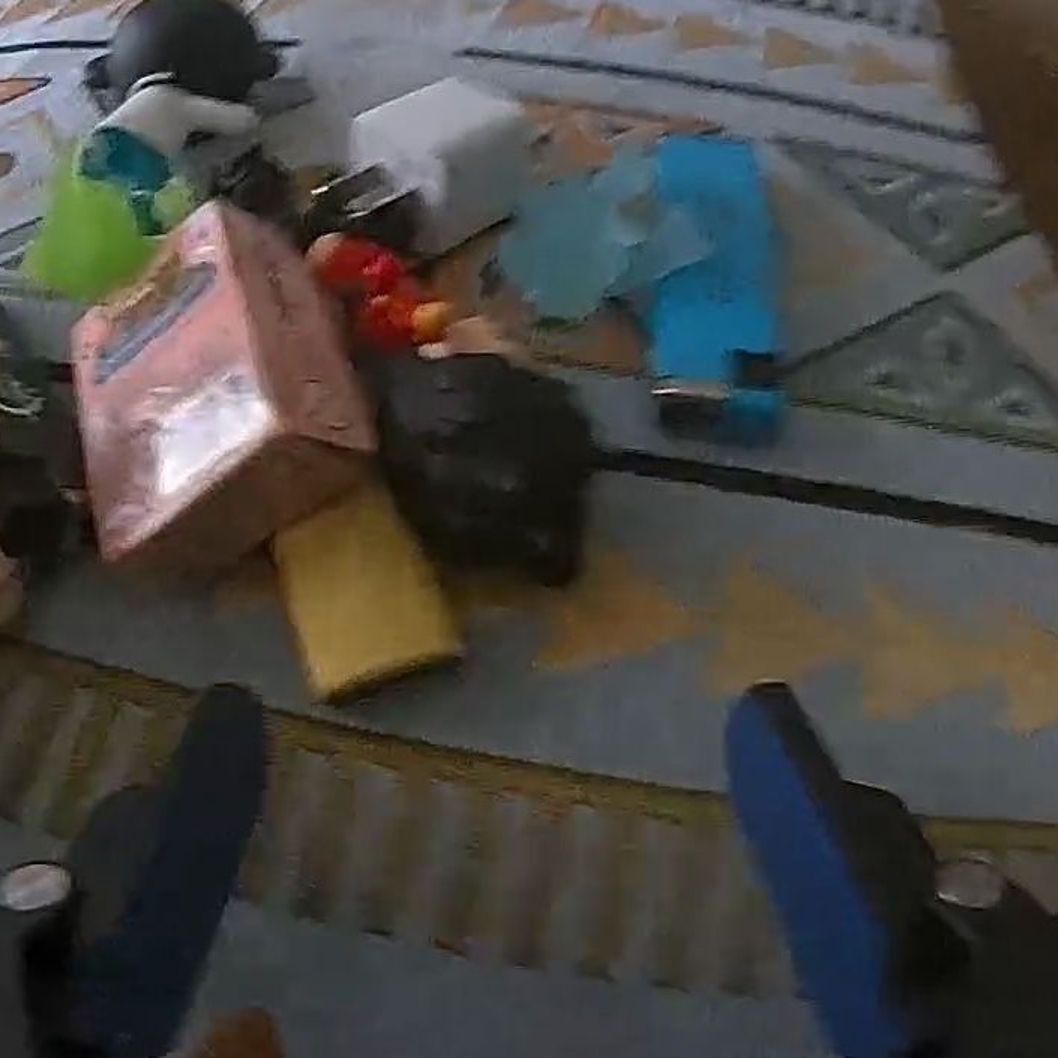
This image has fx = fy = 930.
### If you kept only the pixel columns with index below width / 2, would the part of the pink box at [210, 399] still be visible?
yes

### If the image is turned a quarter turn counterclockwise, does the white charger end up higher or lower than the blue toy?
lower

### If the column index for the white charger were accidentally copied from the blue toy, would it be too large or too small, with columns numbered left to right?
too large

